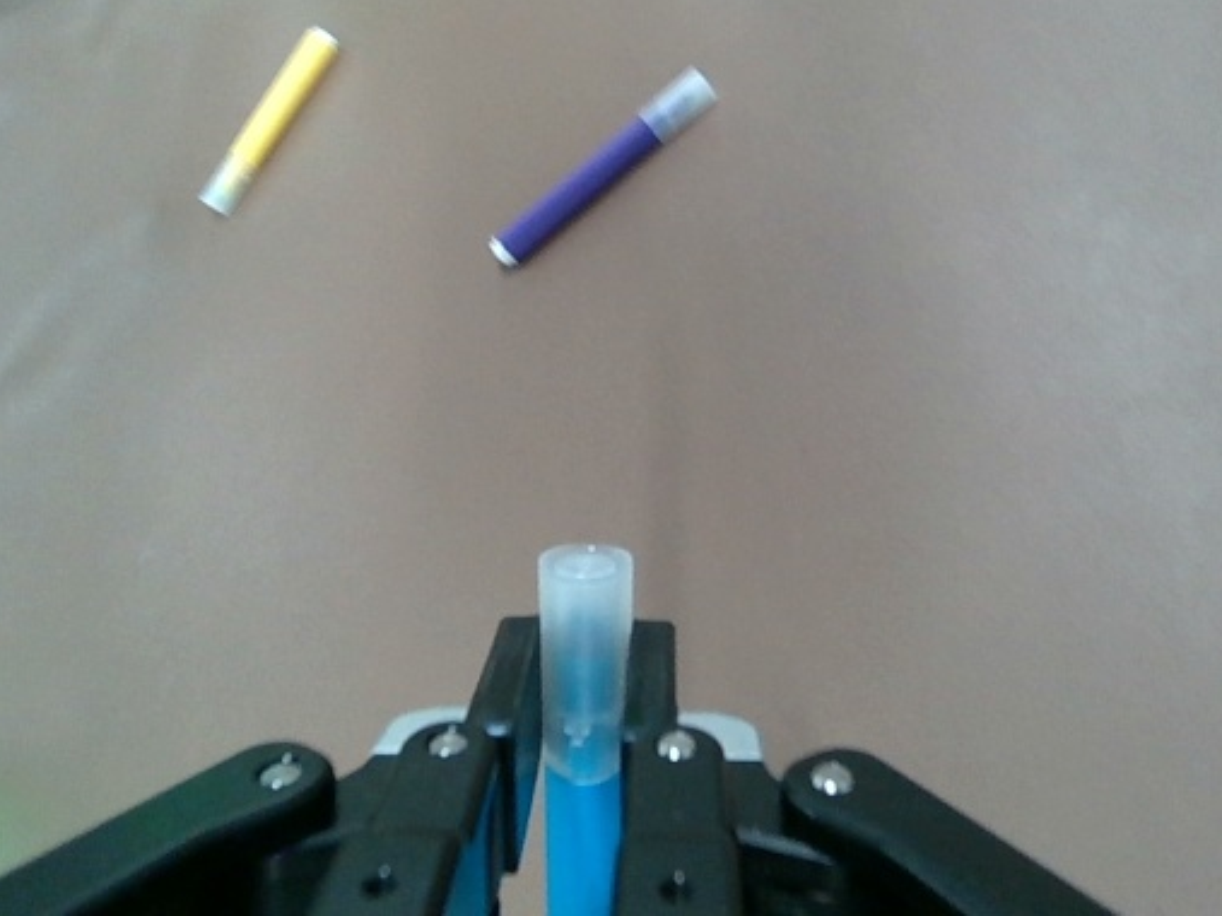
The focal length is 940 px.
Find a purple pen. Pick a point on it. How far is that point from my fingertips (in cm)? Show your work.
Where the fingertips would meet: pixel (592, 680), depth ≈ 16.4 cm
Purple pen: pixel (688, 97), depth ≈ 44.9 cm
Forward = object depth - fingertip depth = 44.9 - 16.4 = 28.5 cm
Right of the fingertips ≈ 2.7 cm
Down from the fingertips ≈ -17.7 cm
Distance = sqrt(forward^2 + right^2 + down^2) = sqrt(28.5^2 + 2.7^2 + (-17.7)^2) = 33.7 cm
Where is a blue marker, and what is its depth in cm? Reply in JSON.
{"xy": [586, 579], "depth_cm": 15.1}
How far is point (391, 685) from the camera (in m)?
0.398
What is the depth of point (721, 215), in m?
0.422
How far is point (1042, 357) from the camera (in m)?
0.341
